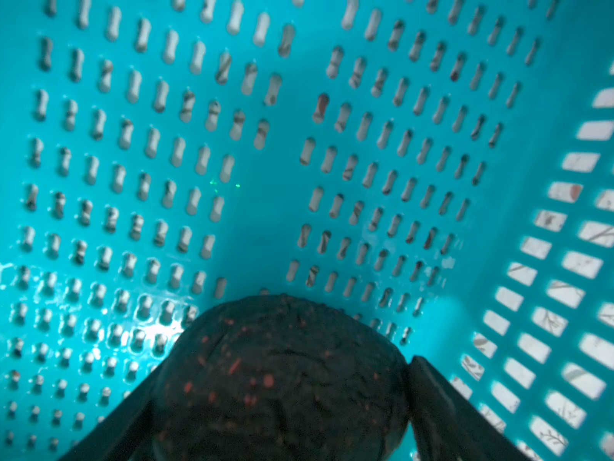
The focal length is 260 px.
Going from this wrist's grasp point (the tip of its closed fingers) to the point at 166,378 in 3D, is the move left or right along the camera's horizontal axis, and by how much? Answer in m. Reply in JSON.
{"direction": "left", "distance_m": 0.033}

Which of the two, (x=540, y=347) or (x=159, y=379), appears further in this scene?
(x=540, y=347)

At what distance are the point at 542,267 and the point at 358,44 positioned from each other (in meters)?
0.103

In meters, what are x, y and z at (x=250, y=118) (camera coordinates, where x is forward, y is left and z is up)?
(0.092, 0.020, 0.038)

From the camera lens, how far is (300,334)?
0.247 ft

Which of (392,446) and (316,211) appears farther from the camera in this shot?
(316,211)

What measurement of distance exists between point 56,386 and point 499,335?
18.7cm

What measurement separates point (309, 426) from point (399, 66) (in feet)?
0.363

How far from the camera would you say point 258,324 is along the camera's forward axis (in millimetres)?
75

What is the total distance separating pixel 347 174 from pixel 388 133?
0.069 ft

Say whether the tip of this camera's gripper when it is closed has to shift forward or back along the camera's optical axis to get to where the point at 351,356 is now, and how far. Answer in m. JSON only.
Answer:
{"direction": "back", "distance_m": 0.020}

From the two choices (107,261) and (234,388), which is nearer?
(234,388)

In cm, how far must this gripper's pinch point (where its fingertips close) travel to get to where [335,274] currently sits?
4.0

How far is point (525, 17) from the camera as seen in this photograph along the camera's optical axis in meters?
0.098

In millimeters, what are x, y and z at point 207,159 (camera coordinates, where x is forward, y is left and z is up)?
(94, 37, 24)

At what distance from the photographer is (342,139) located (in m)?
0.098

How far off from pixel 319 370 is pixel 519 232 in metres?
0.099

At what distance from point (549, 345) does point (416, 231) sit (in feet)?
0.188

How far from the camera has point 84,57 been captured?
0.261ft

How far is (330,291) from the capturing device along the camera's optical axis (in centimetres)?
11.4

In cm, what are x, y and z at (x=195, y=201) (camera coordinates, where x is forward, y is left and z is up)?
(9.7, 4.3, 1.0)

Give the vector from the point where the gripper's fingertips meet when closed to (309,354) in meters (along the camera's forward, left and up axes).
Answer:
(-0.024, -0.004, 0.018)

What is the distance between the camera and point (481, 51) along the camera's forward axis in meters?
0.099

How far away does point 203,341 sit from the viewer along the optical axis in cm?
7.1

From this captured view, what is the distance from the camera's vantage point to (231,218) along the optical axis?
0.099 m
